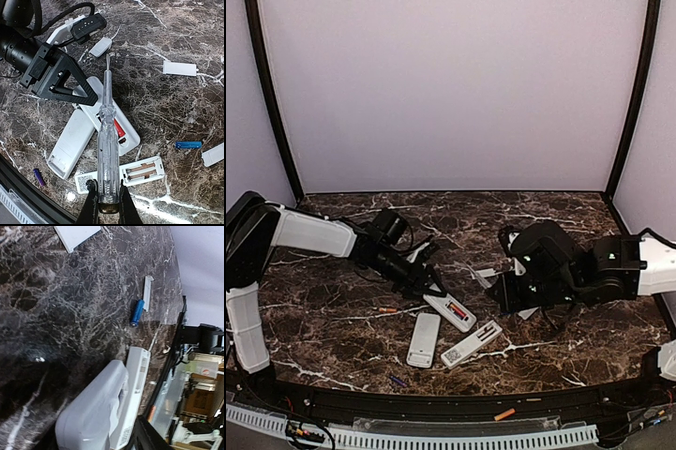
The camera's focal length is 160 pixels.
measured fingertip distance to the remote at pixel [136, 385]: 5 in
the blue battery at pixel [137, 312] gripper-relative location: right 2 in / up 1 in / forward 6 in
